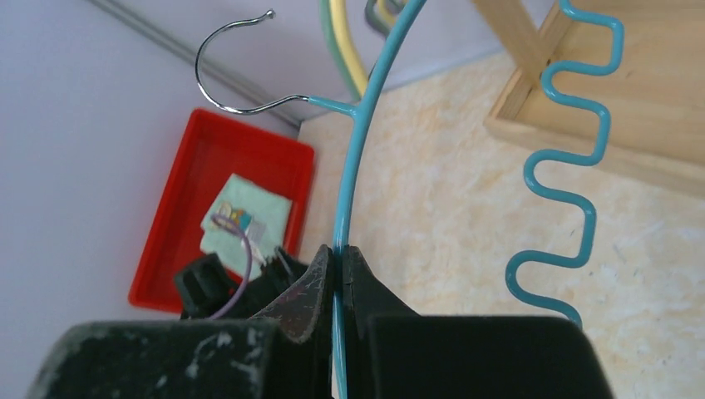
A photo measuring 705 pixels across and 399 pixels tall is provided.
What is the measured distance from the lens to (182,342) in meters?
0.032

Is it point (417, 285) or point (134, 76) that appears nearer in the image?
point (417, 285)

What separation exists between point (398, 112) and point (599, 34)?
370 mm

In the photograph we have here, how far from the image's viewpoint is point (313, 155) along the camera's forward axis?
891 mm

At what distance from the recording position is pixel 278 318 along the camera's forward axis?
0.077 m

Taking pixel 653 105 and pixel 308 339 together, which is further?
pixel 653 105

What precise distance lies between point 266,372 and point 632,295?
50.5 cm

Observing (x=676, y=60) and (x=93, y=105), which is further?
(x=93, y=105)

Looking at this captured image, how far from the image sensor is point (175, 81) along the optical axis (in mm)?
829

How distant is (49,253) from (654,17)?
1030 millimetres

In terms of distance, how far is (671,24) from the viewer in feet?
1.537

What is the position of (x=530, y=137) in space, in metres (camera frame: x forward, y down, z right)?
(0.511, -0.092, 0.254)

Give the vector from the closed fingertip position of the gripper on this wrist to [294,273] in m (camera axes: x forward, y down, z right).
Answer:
(0.402, 0.088, -0.085)

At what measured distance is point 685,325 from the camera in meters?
0.370

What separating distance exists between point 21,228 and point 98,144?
19.8 centimetres

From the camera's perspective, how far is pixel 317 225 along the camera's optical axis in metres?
0.830

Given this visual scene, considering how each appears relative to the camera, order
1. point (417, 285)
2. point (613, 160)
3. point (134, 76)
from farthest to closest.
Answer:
1. point (134, 76)
2. point (417, 285)
3. point (613, 160)

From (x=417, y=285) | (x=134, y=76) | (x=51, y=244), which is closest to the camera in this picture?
(x=417, y=285)

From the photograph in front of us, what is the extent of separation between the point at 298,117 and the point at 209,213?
386 millimetres

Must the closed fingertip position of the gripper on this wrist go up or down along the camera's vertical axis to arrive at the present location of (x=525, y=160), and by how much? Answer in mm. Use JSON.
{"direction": "up", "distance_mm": 83}

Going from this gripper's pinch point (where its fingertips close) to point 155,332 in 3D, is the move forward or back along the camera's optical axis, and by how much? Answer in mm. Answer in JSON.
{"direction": "back", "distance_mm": 116}

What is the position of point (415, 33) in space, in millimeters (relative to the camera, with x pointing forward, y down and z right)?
(693, -326, 121)

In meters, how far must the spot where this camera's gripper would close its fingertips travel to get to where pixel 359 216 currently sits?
0.595

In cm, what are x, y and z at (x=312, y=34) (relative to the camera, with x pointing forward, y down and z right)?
(75.1, -35.1, -8.5)

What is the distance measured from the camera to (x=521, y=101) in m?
0.565

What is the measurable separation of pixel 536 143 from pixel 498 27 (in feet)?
0.554

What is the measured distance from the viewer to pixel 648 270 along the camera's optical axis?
0.405 metres
